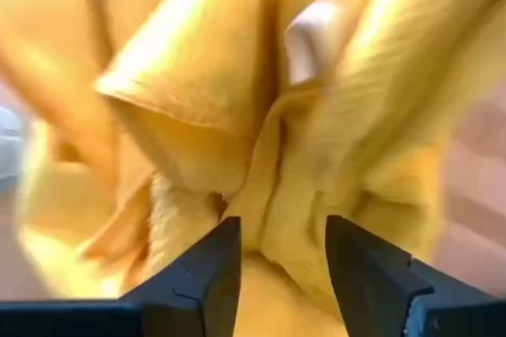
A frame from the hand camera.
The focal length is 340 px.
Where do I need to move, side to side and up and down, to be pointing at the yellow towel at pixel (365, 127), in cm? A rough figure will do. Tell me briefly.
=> Move the gripper 2 cm right and 3 cm up.
